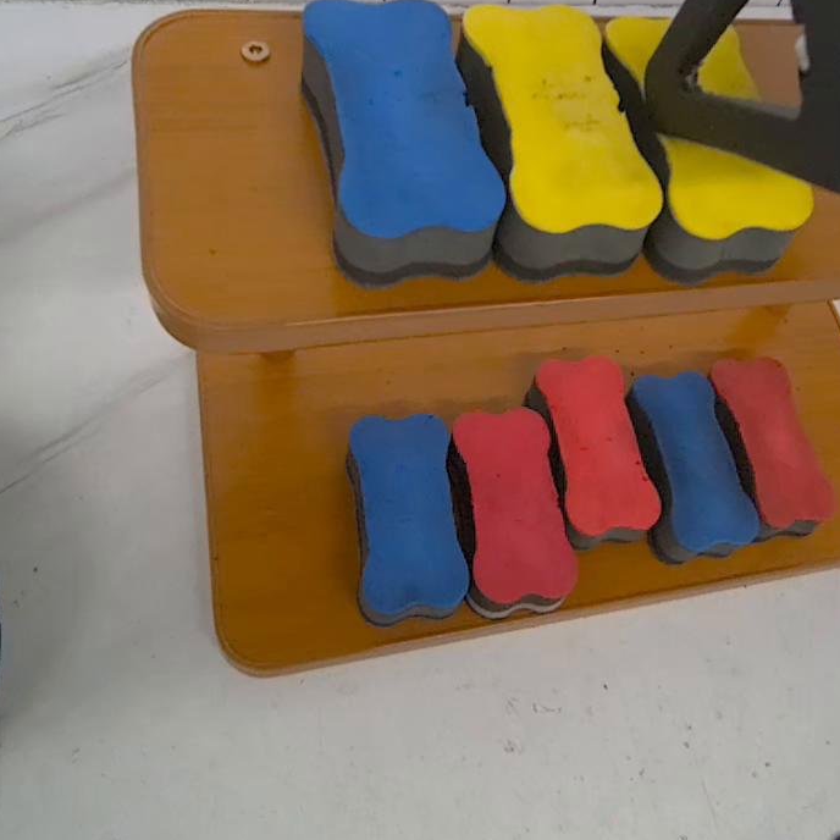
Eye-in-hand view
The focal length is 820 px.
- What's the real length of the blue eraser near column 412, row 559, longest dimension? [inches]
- 2.6 in
